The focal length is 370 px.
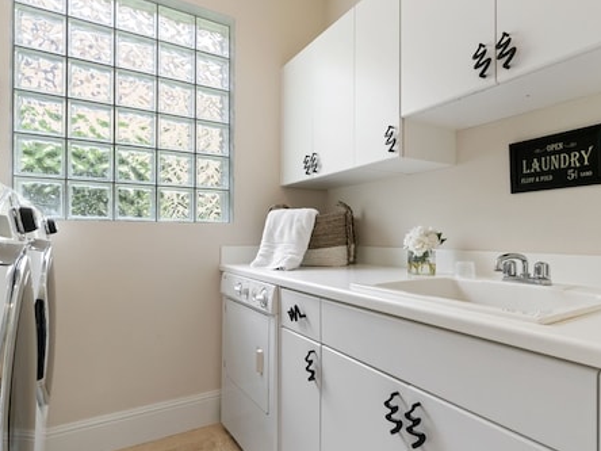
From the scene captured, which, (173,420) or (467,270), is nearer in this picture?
(467,270)

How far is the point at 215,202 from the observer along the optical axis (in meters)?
2.31

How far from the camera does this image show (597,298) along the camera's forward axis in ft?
2.97

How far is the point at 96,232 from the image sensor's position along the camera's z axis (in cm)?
199

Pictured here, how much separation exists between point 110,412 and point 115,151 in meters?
1.34

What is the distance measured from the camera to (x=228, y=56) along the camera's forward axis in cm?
237

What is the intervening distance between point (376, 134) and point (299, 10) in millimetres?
1468

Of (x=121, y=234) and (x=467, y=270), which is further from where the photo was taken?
(x=121, y=234)

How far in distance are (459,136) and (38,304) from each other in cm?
163

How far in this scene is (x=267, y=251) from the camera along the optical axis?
79.6 inches

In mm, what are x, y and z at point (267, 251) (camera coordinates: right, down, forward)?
(-164, 142, 2023)

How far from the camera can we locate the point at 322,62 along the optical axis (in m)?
1.96

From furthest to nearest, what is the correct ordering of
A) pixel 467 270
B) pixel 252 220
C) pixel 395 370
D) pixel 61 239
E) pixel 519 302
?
1. pixel 252 220
2. pixel 61 239
3. pixel 467 270
4. pixel 519 302
5. pixel 395 370

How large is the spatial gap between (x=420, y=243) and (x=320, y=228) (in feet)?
2.32

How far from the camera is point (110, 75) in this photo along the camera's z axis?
2.10 metres

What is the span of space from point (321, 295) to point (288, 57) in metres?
1.83

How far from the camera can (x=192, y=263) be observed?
2188 millimetres

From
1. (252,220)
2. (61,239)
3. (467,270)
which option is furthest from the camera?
(252,220)

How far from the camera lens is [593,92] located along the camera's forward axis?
109 centimetres

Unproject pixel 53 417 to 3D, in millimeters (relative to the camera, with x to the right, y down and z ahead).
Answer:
(-1150, 916, 1888)

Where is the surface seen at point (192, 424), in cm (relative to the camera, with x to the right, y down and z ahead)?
(-59, 112, 213)

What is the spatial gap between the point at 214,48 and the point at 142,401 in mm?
2030

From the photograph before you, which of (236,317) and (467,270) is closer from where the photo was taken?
(467,270)
